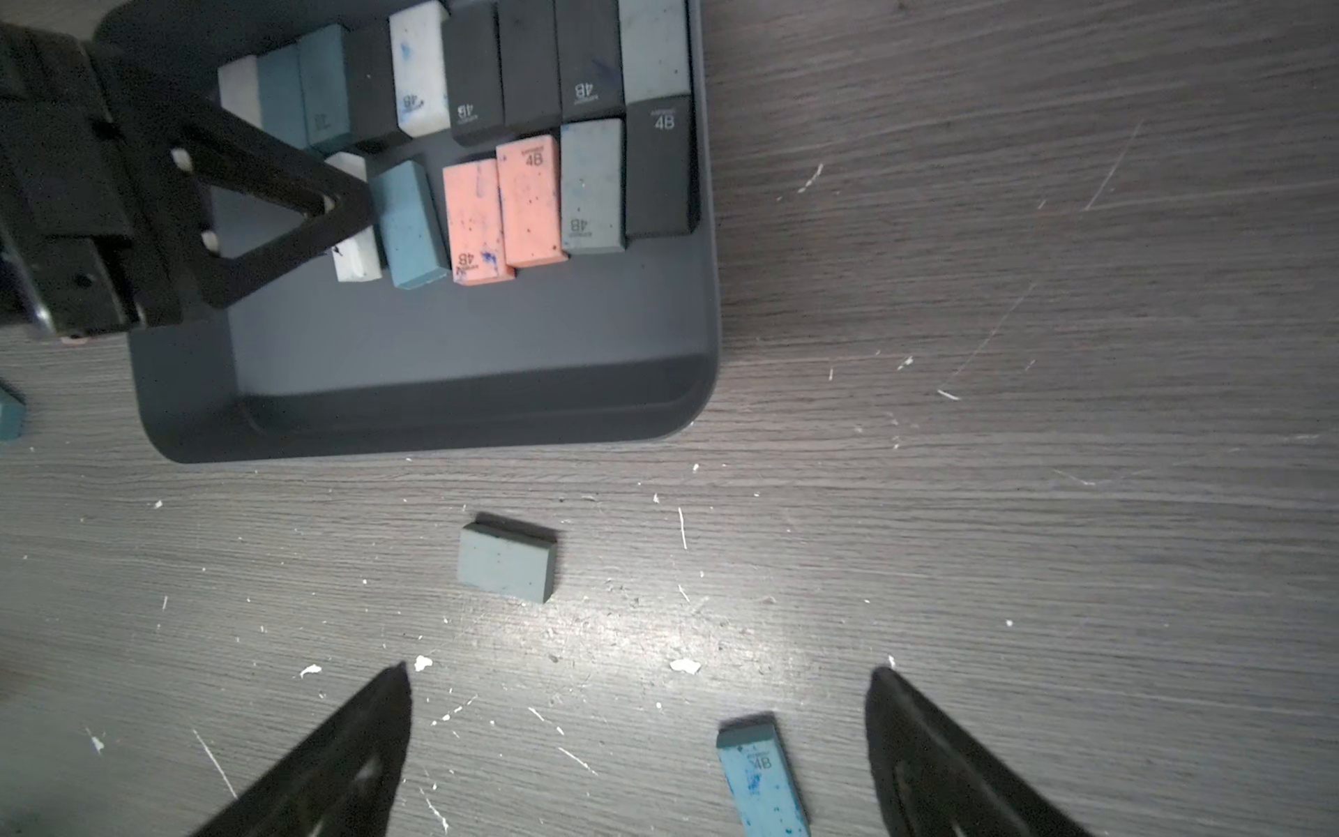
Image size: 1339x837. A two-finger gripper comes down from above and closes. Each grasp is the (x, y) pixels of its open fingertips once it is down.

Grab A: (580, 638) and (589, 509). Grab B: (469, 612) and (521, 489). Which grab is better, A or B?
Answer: B

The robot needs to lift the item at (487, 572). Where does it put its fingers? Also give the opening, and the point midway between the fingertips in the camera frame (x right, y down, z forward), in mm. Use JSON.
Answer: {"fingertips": [[506, 610], [515, 507]], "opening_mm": 48, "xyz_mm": [-64, 61, 221]}

